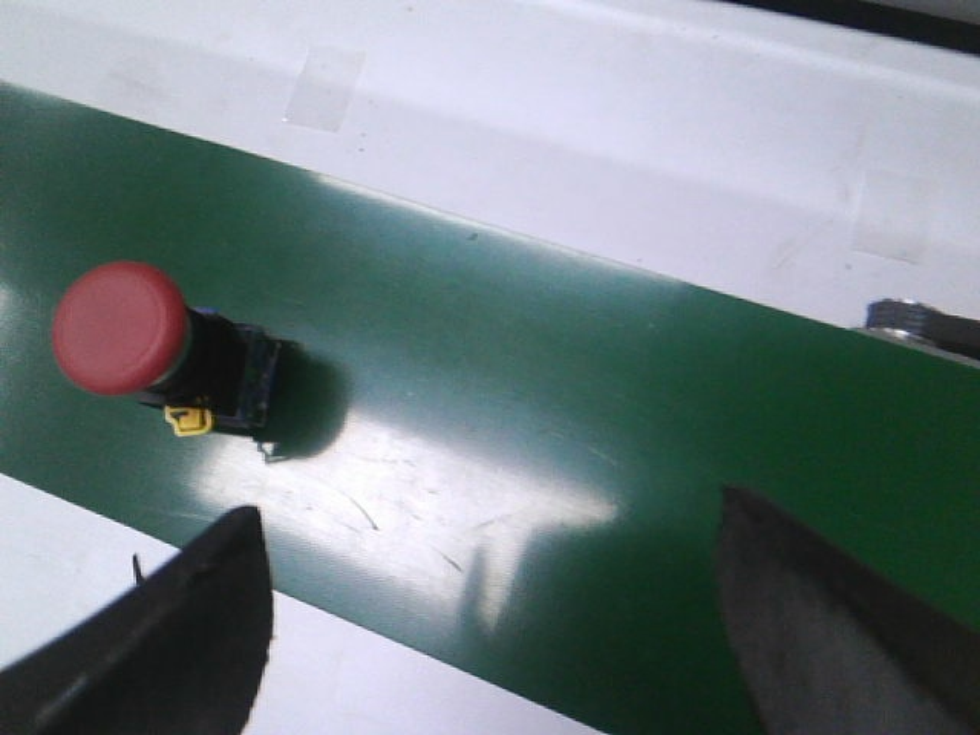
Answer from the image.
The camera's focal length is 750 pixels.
**Question:** The red button closer than 0.3 metres to the fingertips?
[A] No
[B] Yes
**Answer:** [B] Yes

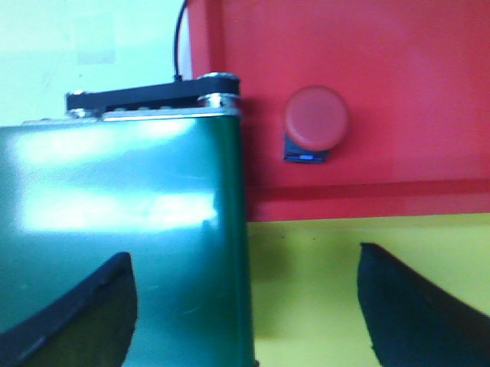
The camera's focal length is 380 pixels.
**Question:** The red tray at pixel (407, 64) closer than 0.11 metres to the fingertips?
[A] Yes
[B] No
**Answer:** [B] No

